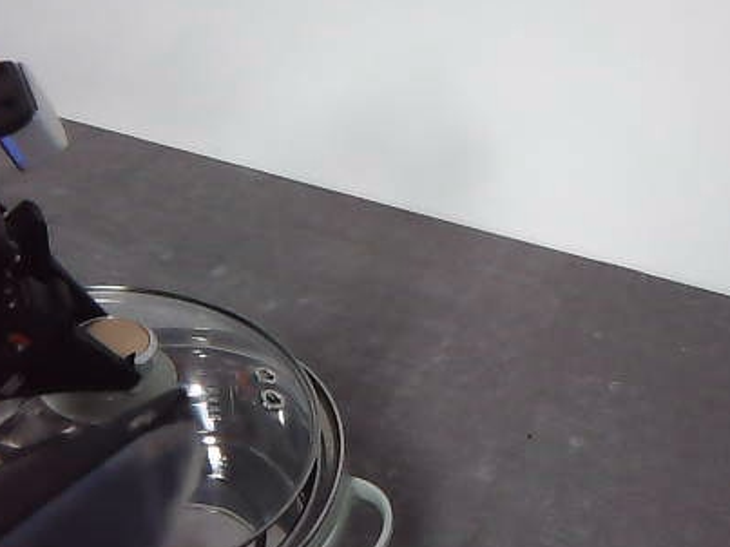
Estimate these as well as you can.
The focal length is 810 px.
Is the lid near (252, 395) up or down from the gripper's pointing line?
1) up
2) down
2
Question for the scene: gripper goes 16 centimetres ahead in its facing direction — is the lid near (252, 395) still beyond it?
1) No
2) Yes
2
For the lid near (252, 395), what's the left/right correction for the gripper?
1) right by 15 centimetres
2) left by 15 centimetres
2
